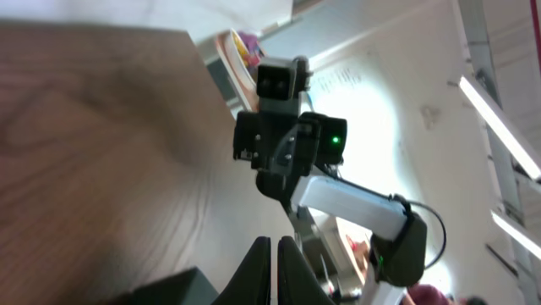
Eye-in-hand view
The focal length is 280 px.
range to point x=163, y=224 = 385mm
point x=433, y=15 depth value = 2862mm
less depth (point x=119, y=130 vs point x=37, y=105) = point x=37, y=105
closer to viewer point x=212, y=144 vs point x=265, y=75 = point x=265, y=75
